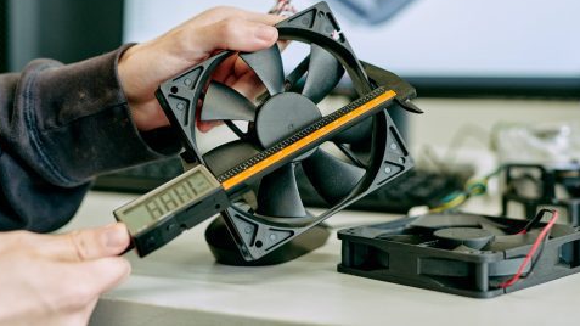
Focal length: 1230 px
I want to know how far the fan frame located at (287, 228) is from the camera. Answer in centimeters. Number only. 80
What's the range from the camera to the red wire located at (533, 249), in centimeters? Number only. 77
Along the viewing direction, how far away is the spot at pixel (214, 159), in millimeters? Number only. 809
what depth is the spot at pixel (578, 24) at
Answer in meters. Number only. 1.16
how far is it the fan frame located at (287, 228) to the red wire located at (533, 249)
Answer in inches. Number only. 6
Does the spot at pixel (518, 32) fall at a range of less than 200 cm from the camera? yes
